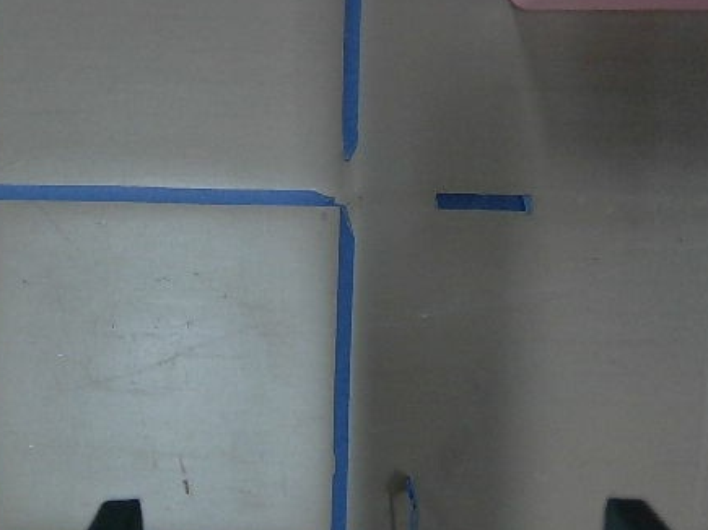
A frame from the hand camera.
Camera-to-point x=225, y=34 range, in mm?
466 mm
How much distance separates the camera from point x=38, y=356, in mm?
492 mm
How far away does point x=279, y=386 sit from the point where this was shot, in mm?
498 mm
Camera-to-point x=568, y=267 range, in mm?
492 mm
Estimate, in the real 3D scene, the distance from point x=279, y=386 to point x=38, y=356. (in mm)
160 mm
